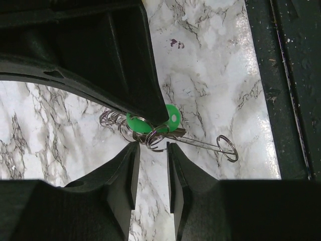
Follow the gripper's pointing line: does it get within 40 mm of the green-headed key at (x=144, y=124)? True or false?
true

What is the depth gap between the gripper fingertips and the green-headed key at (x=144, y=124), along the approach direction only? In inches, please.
approx. 0.4 in

